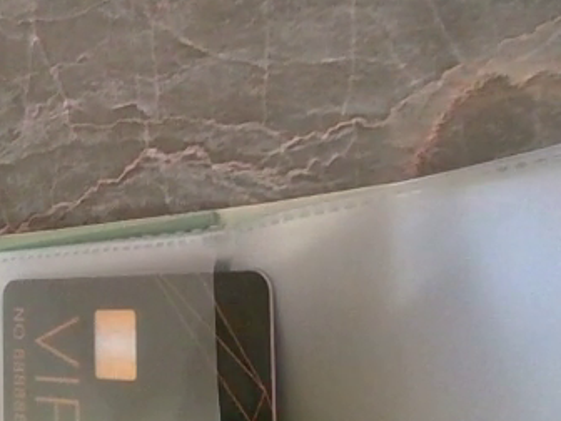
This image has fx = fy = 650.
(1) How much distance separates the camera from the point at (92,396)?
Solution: Measured from the camera, the point at (92,396) is 10.3 cm away.
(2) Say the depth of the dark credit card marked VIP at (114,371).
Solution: The distance between the lens and the dark credit card marked VIP at (114,371) is 10.1 cm.
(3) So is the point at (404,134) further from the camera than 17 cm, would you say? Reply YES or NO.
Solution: NO
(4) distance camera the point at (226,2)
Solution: The point at (226,2) sits 11.1 cm from the camera.
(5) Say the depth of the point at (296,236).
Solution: The picture puts the point at (296,236) at a depth of 9.1 cm.
